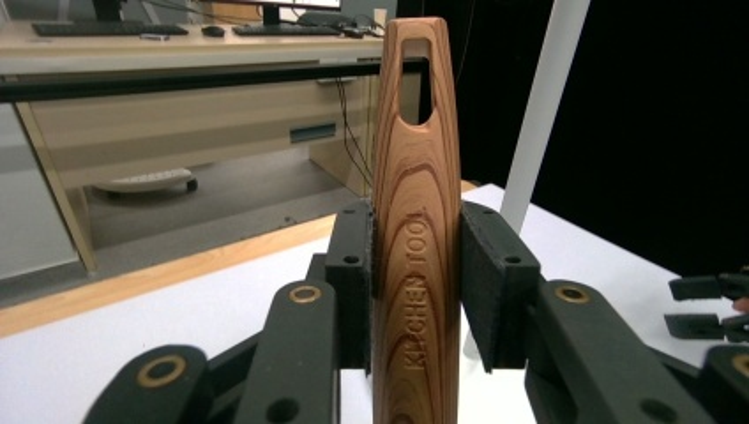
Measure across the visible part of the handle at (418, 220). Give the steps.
Physical size ≈ 2.1 cm
Opposite edges: (376, 220), (459, 221)
Size in the image = sqrt((459 - 376)^2 + (221 - 220)^2) = 83 px
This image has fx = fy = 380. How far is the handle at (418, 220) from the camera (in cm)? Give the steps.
Distance = focal length * physical size / size in the image = 380 * 2.1 / 83 = 9.6 cm
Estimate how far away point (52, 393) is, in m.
0.32
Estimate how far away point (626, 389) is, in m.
0.05
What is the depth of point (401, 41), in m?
0.10
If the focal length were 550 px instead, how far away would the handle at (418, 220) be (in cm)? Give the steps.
Distance = focal length * physical size / size in the image = 550 * 2.1 / 83 = 13.9 cm
